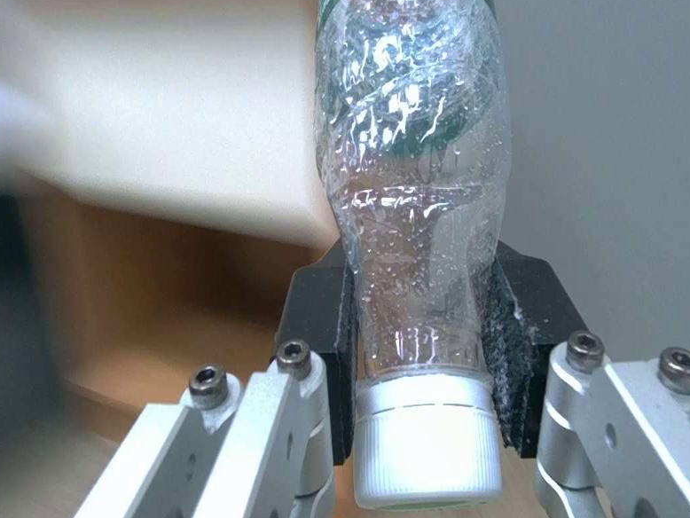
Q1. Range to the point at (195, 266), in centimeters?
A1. 62.7cm

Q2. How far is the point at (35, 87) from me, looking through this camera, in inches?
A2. 17.8in

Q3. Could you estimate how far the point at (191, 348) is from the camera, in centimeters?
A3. 55.5cm

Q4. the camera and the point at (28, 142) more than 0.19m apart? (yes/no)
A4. yes

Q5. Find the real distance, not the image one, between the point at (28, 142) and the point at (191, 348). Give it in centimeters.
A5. 23.5cm

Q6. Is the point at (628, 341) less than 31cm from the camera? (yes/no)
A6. no

